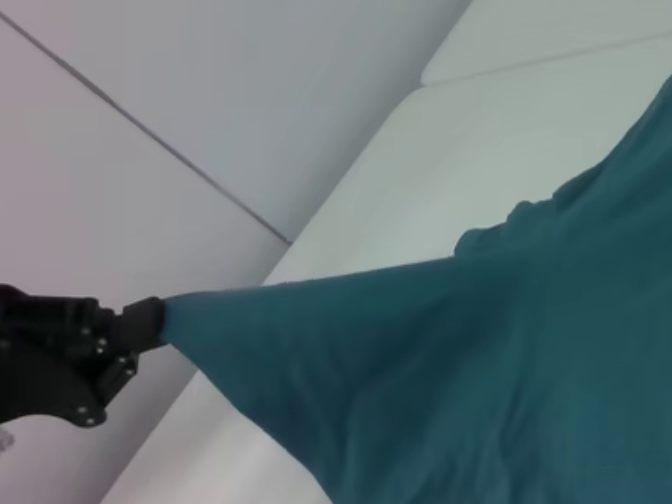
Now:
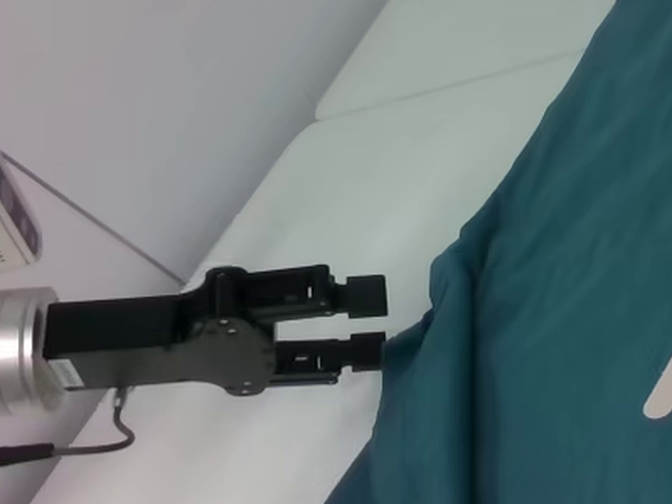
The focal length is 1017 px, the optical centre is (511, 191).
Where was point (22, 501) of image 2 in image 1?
[136, 447]
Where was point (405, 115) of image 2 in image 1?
[515, 85]
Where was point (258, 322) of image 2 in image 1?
moved
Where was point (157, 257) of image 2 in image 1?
[269, 219]
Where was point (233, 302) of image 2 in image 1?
moved
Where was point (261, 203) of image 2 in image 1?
[369, 168]
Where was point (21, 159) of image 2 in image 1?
[141, 118]
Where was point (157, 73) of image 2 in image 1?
[271, 37]
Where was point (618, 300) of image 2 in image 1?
out of view
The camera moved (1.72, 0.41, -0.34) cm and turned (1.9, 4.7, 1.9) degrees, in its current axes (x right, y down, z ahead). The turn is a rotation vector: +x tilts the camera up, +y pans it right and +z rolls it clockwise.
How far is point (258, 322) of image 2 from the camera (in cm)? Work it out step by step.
In image 1: it moved, so can't triangulate
Depth: about 47.1 cm
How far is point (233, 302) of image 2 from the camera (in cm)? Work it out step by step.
In image 1: it moved, so can't triangulate
Depth: about 45.7 cm
